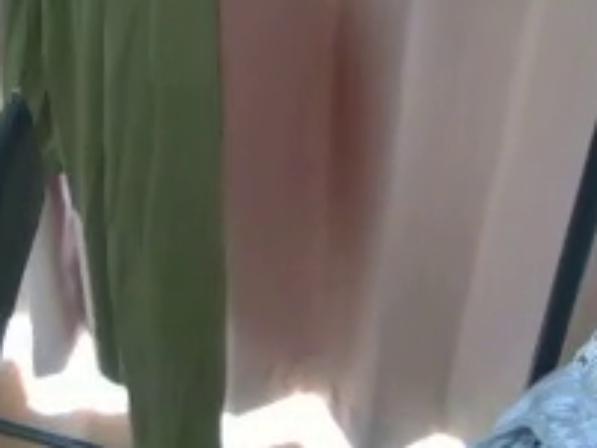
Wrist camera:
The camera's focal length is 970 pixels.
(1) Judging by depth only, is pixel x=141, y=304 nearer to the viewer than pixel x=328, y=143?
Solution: Yes
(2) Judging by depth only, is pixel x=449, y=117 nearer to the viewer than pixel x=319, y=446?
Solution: Yes
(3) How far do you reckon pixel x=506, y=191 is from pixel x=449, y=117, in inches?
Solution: 4.1 in
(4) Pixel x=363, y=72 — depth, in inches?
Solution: 37.7 in
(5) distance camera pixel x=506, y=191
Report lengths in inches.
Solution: 39.7 in
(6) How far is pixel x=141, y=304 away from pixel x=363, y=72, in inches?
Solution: 14.9 in
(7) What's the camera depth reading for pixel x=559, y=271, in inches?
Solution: 36.4 in
